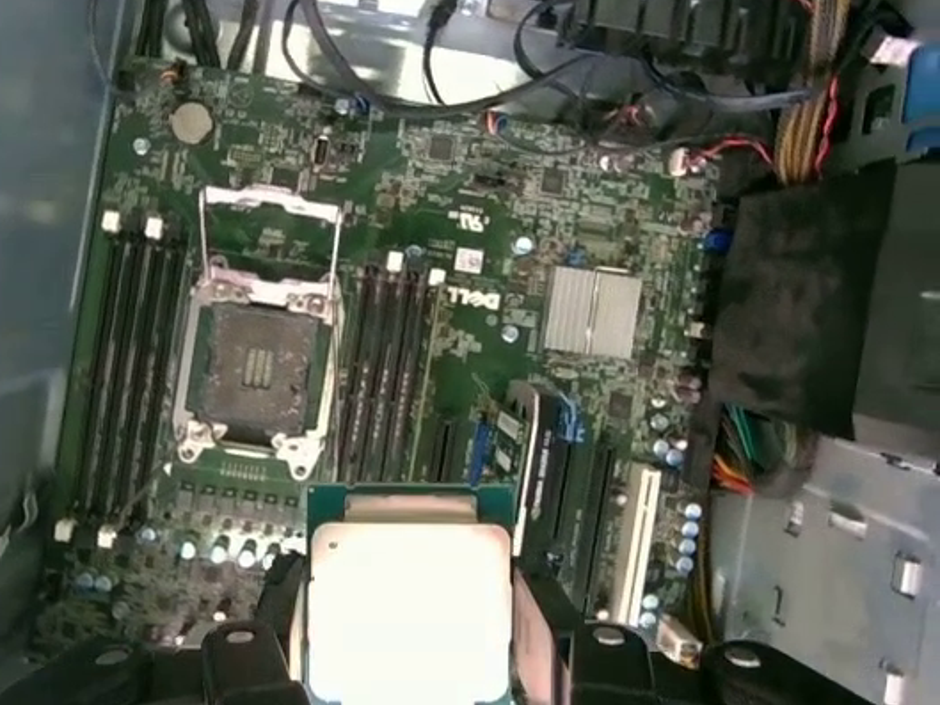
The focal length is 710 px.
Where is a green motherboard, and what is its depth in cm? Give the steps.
Location: (338, 292)
Endpoints: (75, 354), (684, 439)
Span in pixels = sqrt((684 - 75)^2 + (439 - 354)^2) = 615 px
Actual span: about 30.6 cm
Distance = focal length * actual span / span in pixels = 710 * 30.6 / 615 = 35.3 cm
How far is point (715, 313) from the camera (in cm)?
35.1
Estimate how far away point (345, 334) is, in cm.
35.0
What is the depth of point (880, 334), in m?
0.237
